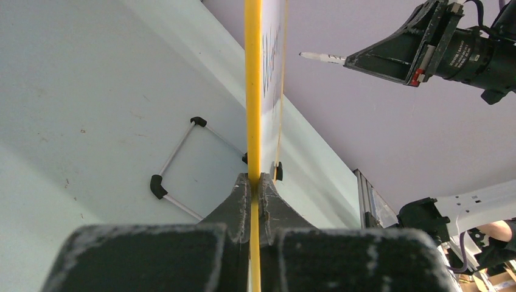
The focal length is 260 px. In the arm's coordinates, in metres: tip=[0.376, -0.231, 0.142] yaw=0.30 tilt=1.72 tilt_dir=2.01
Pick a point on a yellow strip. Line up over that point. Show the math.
Yellow strip: at (251, 60)
Going straight down, the gripper lands at: (144, 269)
Offset right in the image ≈ -0.047 m, ignoring height (the point only appears right of the landing spot because of the viewpoint)
Offset up in the image ≈ 0.001 m
Image right, in the arm's axes = (cos(yaw), sin(yaw)) = (cos(0.30), sin(0.30)) = (0.955, 0.296)
Image up, in the arm's axes = (-sin(yaw), cos(yaw)) = (-0.296, 0.955)
Move = offset right × image right + offset up × image up = -0.047 × (0.955, 0.296) + 0.001 × (-0.296, 0.955) = (-0.045, -0.013) m
Target = tip + move = (0.376, -0.231) + (-0.045, -0.013) = (0.331, -0.244) m
Distance to move = √((-0.045)² + (-0.013)²) = 0.047 m
Lined up before moving (within 0.02 m)? 0.047 ≥ 0.02, so no
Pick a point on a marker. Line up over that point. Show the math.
Marker: at (332, 60)
Going straight down, the gripper lands at: (144, 269)
Offset right in the image ≈ 0.091 m
Offset up in the image ≈ 0.249 m
Image right, in the arm's axes = (cos(yaw), sin(yaw)) = (cos(0.30), sin(0.30)) = (0.955, 0.296)
Image up, in the arm's axes = (-sin(yaw), cos(yaw)) = (-0.296, 0.955)
Move = offset right × image right + offset up × image up = 0.091 × (0.955, 0.296) + 0.249 × (-0.296, 0.955) = (0.013, 0.265) m
Target = tip + move = (0.376, -0.231) + (0.013, 0.265) = (0.389, 0.034) m
Distance to move = √(0.013² + 0.265²) = 0.265 m
Lined up before moving (within 0.02 m)? 0.265 ≥ 0.02, so no
